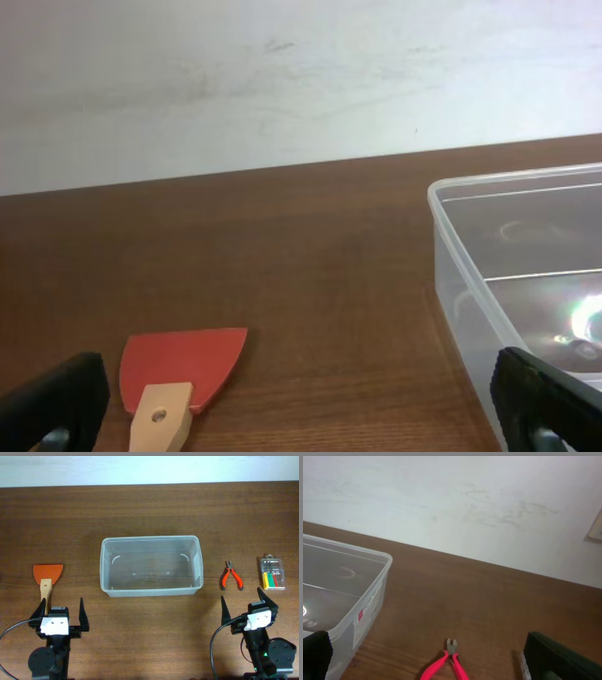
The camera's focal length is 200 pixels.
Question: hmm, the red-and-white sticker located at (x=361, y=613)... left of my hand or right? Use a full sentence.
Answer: With the gripper as reference, the red-and-white sticker located at (x=361, y=613) sits to the left.

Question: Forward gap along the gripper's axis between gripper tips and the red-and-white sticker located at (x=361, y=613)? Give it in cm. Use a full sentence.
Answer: Projected onto the approach axis, the distance from the fingertips to the red-and-white sticker located at (x=361, y=613) comes to 12.6 cm.

